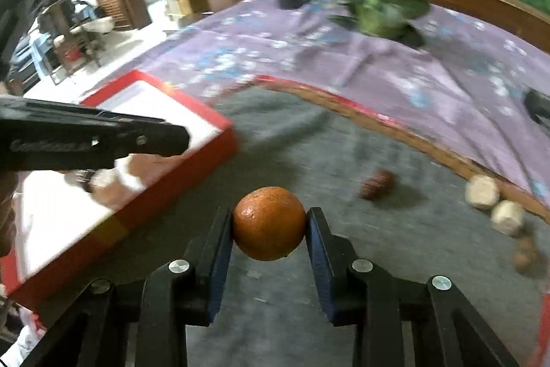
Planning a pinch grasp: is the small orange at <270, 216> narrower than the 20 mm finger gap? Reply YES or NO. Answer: NO
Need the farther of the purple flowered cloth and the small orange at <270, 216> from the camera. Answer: It would be the purple flowered cloth.
